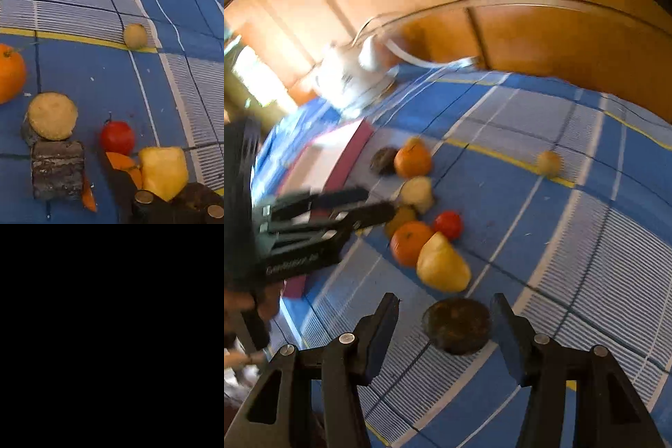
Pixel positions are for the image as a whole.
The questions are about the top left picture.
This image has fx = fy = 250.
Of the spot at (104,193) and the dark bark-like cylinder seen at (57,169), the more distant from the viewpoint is the dark bark-like cylinder seen at (57,169).
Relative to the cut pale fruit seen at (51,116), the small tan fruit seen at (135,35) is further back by 3.4 inches.
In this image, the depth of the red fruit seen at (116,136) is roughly 6.7 inches.
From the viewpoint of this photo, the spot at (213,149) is 9.4 inches away.
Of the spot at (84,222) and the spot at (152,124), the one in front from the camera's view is the spot at (84,222).
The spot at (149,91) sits 9.2 inches from the camera.
